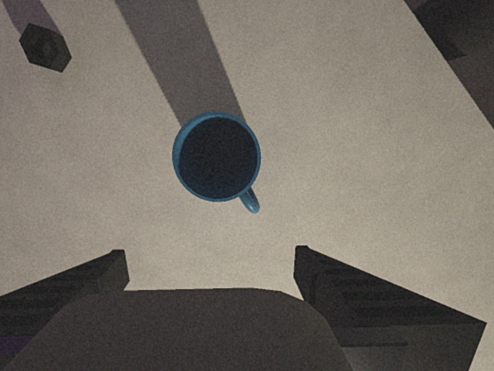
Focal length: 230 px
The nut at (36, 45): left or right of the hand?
Left.
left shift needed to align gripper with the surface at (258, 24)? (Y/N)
N.
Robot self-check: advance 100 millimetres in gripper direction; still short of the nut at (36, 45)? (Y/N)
Y.
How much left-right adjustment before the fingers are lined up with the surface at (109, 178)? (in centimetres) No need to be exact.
16 centimetres left.
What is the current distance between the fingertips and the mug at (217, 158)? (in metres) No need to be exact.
0.21 metres.
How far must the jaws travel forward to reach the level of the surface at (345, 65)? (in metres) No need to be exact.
0.20 metres.
